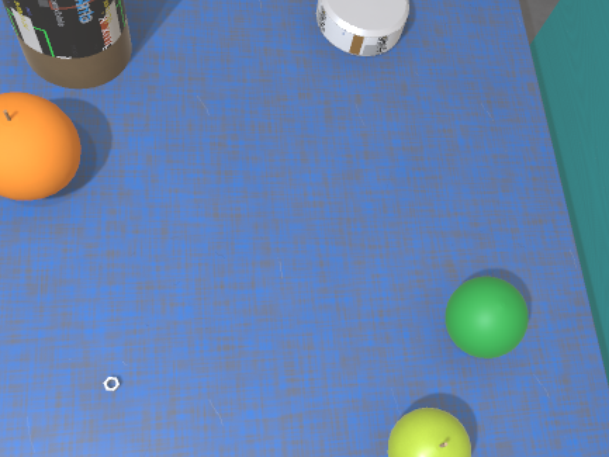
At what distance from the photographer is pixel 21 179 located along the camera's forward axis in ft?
1.61

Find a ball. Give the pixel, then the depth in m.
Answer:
(487,317), 0.481 m

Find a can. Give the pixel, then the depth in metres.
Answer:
(362,9), 0.621 metres

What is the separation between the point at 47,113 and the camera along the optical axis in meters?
0.50

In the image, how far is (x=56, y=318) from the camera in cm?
50.5

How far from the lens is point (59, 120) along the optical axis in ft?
1.66

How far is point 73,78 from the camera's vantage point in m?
0.57

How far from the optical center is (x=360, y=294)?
0.54 metres

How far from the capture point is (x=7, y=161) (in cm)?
48.3

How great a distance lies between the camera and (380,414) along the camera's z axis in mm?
504
